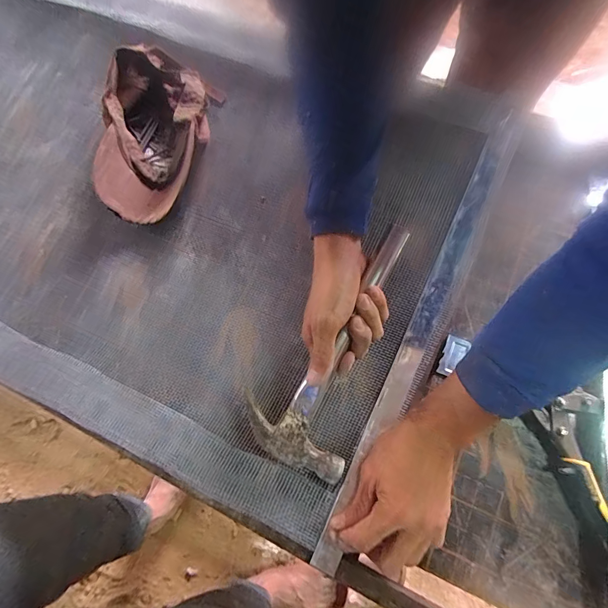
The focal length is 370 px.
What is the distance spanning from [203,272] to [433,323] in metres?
0.308

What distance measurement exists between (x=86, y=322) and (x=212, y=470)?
0.861ft

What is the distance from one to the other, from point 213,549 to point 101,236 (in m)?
0.832

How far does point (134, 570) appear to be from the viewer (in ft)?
3.017

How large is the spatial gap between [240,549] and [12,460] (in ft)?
2.243

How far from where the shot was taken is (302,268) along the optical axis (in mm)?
500

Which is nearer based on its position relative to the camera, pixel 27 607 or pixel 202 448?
pixel 202 448

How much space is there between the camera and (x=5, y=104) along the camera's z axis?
615 mm

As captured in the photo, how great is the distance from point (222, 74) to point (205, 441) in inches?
21.48

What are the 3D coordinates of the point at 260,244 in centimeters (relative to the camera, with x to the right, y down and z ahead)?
(-6.1, -8.3, 51.0)

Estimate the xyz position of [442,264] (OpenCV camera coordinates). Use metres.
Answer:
(0.174, -0.050, 0.462)

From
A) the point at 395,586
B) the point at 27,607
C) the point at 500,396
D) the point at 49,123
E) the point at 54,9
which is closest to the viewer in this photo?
the point at 500,396

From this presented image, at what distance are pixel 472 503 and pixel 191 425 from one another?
0.329m

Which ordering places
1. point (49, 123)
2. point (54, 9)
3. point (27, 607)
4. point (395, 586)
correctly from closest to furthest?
point (395, 586) → point (27, 607) → point (49, 123) → point (54, 9)

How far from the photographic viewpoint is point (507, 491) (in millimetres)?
407

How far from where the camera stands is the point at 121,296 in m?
0.502

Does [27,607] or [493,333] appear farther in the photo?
[27,607]

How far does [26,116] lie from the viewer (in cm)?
60.6

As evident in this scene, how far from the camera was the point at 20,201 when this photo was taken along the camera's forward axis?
0.553 meters

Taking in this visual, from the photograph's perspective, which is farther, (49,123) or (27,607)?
(49,123)

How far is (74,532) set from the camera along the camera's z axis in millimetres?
573

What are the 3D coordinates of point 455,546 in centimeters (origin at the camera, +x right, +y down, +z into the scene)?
(16.3, 26.1, 39.5)

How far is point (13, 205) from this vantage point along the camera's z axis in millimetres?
553
